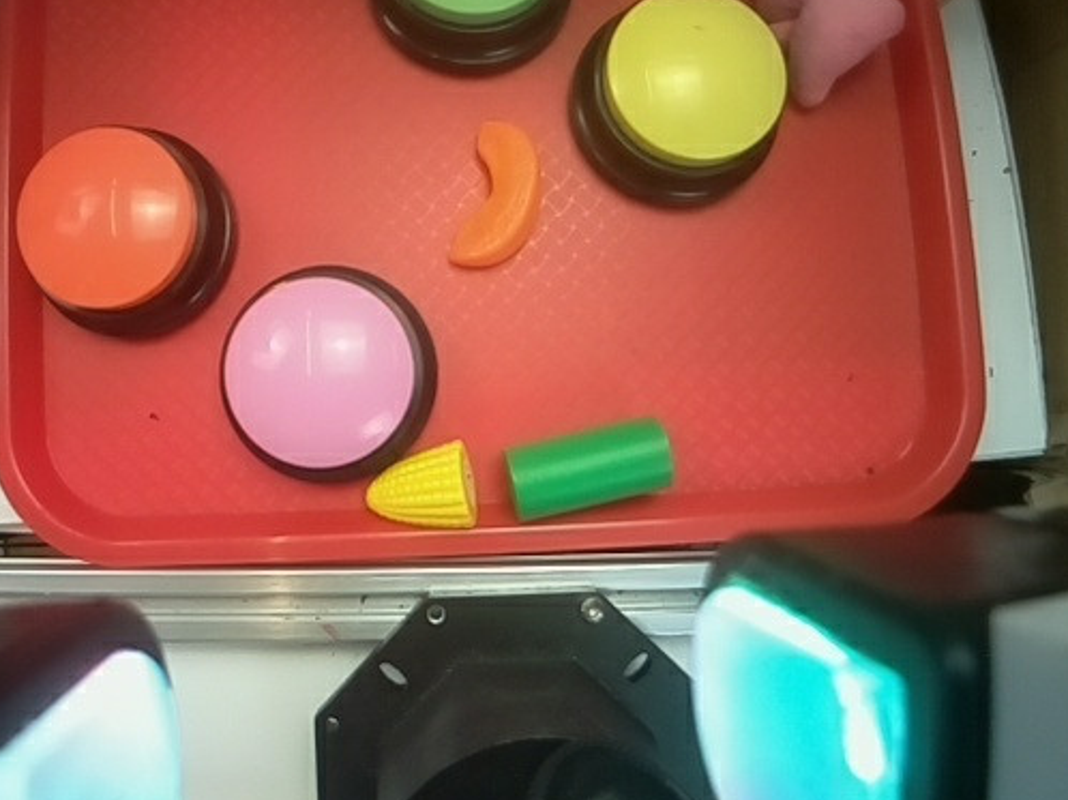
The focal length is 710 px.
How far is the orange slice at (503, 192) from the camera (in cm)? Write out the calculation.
Actual size ≈ 6.0 cm
Edge pixels: (486, 266), (518, 128)
Size in pixels = sqrt((518 - 486)^2 + (266 - 128)^2) = 142 px
Distance from the camera = focal length * actual size / size in pixels = 710 * 6.0 / 142 = 30.0 cm
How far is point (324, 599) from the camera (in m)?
0.284
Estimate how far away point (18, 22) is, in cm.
28.8
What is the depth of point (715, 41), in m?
0.265
